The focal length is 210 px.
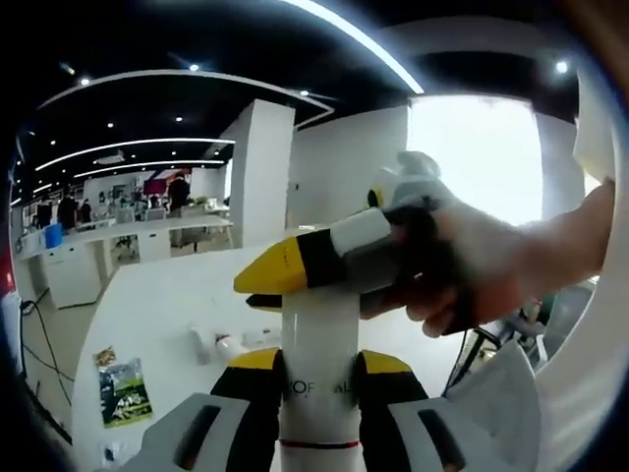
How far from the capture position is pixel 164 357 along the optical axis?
11.98 inches

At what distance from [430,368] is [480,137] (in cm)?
241.6

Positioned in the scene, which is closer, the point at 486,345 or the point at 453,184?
the point at 486,345

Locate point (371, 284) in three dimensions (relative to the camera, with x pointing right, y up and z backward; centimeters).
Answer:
(2.9, -1.6, -11.9)

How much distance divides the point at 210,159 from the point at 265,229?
3.871m

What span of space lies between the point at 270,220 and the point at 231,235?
2.079 ft

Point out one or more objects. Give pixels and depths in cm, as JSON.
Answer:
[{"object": "table", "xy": [156, 314], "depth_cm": 43.6}]

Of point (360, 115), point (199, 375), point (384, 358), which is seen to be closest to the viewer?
point (384, 358)

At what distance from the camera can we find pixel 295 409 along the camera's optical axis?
8.1cm

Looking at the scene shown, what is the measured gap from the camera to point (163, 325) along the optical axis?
399mm

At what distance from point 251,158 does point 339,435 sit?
2.851m

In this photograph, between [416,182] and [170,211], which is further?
[170,211]

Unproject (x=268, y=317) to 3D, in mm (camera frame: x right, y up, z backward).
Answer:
(-141, -158, -522)

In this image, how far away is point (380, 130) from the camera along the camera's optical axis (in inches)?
91.70

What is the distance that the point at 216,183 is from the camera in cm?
531.2

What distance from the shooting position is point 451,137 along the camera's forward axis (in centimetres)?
172.3

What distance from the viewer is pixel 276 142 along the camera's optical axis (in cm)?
253.6

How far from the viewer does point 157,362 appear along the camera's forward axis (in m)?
0.284
